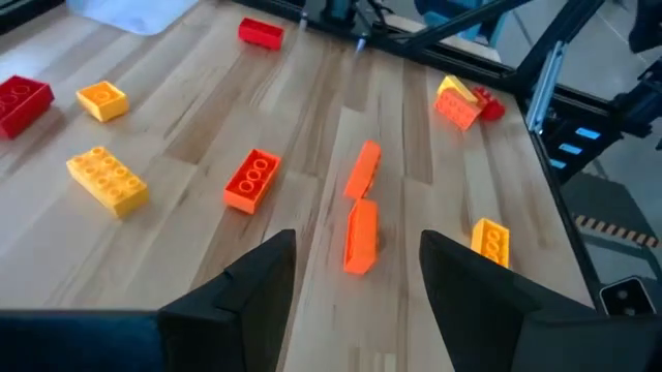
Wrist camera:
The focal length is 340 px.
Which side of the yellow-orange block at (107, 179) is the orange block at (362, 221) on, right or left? right
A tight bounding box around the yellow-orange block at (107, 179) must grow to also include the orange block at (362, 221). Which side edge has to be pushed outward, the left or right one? right
